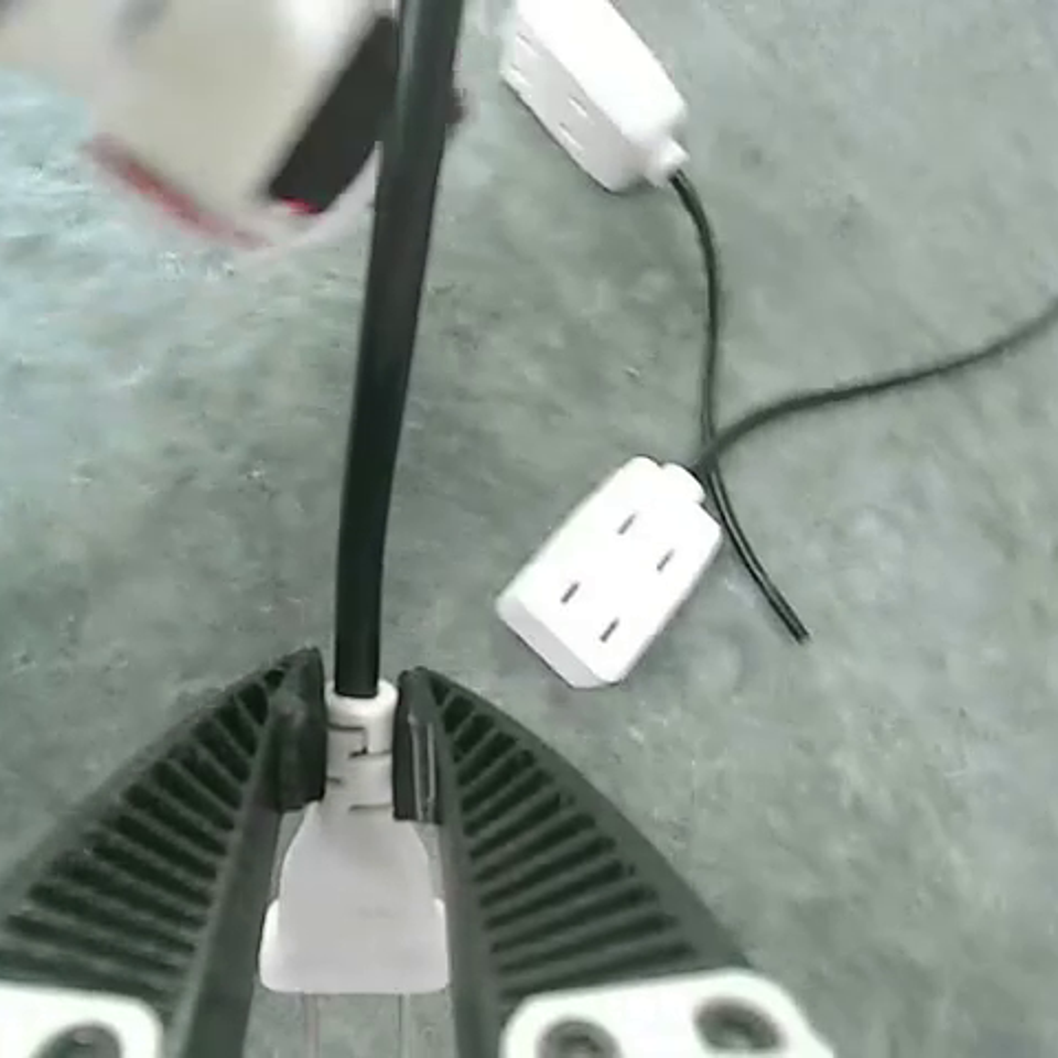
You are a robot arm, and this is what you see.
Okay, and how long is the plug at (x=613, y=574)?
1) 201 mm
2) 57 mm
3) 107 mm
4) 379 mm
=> 2
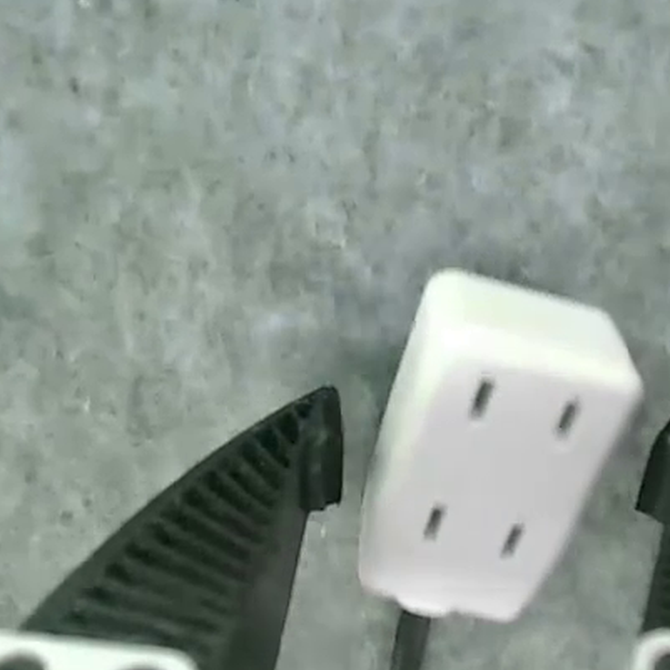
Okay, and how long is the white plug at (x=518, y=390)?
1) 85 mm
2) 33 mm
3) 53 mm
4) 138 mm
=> 3
